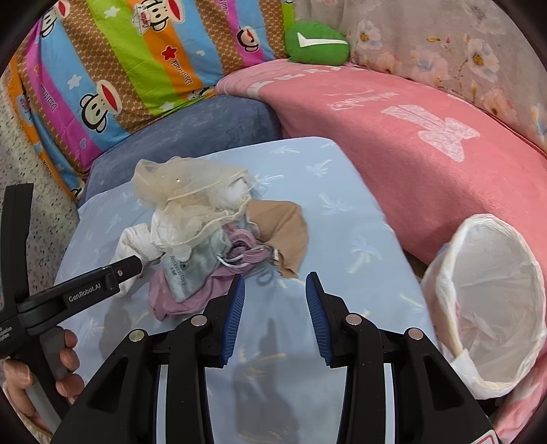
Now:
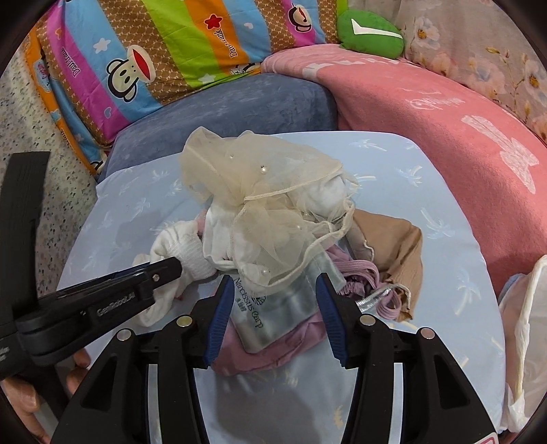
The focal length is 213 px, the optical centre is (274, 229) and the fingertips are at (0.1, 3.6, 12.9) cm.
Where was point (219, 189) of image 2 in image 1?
[154, 197]
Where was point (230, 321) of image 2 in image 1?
[165, 282]
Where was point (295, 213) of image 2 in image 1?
[205, 207]
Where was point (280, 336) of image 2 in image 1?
[196, 289]
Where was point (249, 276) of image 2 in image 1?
[175, 251]
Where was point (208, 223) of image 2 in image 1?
[153, 222]
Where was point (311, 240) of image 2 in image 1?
[209, 221]
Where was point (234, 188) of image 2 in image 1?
[160, 194]
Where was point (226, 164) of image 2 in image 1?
[156, 180]
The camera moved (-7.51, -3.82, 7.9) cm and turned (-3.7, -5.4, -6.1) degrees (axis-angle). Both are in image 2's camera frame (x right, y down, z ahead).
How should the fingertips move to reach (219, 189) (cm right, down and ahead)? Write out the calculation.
In image 1: (154, 197)
Lens distortion: too large to triangulate
Depth by eye ≈ 13.8 cm
Right of the camera ≈ -3.7 cm
Down from the camera ≈ -2.8 cm
From the fingertips = (right, down, depth) − fingertips = (-3.7, -2.8, 13.8) − (0.1, 3.6, 12.9) = (-3.8, -6.4, 0.9) cm
Would closing now pinch that exact spot? no
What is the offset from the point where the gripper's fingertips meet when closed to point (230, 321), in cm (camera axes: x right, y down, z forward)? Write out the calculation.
In image 1: (165, 282)
Lens distortion: noticeable, but triangulation still works here
Without the rotation = (165, 282) rotated by (3.7, 5.4, 6.1) degrees = (186, 256)
Shift in y = 256 − 321 = -65 px
Pixels from centre = 256 − 229 = 27 px
Depth = (focal length × move down − pixels from centre × move ahead) / shift = (213 × (-3.82) − 27 × 7.9) / (-65) = (-813.66 − 213.3) / (-65) = -1026.96 / (-65) = 15.8 cm
Right of the camera ≈ -3.6 cm
Down from the camera ≈ 7.5 cm
From the fingertips = (right, down, depth) − fingertips = (-3.6, 7.5, 15.8) − (0.1, 3.6, 12.9) = (-3.7, 3.9, 2.9) cm
Would closing now pinch that exact spot? no
